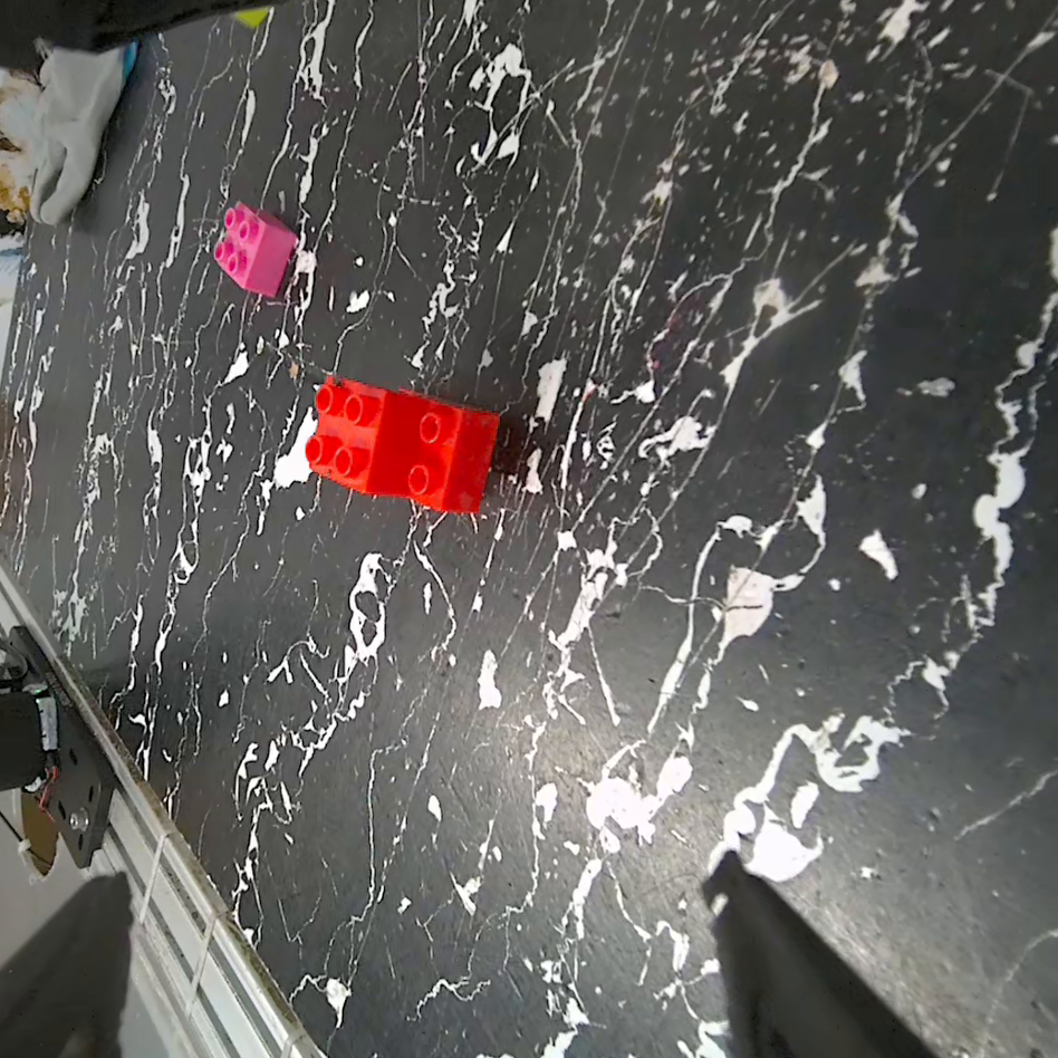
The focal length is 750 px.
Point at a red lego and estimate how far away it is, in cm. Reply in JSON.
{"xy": [400, 444], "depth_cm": 24.3}
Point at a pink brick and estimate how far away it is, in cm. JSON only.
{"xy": [258, 244], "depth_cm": 36.7}
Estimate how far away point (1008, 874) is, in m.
0.17
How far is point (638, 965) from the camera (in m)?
0.23
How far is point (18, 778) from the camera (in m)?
0.52
